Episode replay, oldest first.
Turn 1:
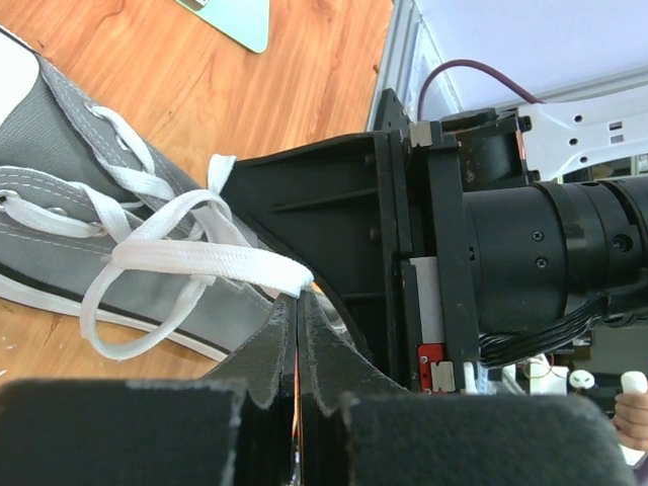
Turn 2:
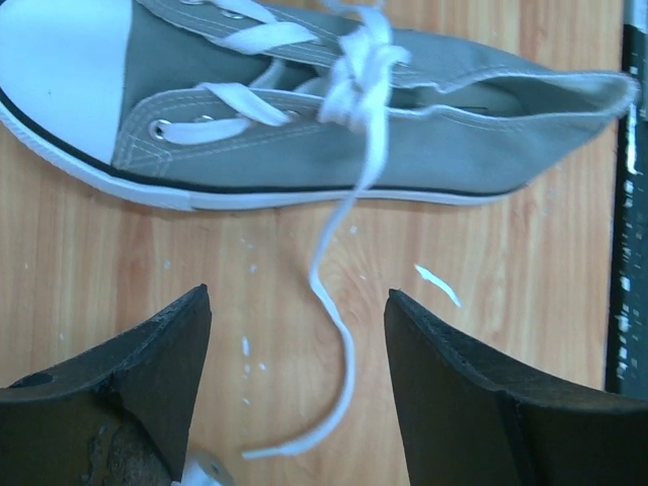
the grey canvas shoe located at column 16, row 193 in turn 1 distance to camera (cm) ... 14
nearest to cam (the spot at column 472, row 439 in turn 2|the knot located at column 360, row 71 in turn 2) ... spot at column 472, row 439 in turn 2
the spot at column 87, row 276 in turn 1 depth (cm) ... 18
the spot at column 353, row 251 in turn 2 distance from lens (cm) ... 23
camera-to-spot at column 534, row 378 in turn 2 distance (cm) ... 8
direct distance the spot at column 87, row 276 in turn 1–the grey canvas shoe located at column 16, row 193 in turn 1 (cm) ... 5
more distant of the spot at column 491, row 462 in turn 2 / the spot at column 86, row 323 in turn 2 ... spot at column 86, row 323 in turn 2
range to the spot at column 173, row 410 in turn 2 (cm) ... 10
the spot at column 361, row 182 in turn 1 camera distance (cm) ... 18
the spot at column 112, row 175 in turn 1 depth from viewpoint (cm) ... 17
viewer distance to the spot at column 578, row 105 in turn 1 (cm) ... 38
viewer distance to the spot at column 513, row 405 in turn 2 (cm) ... 6
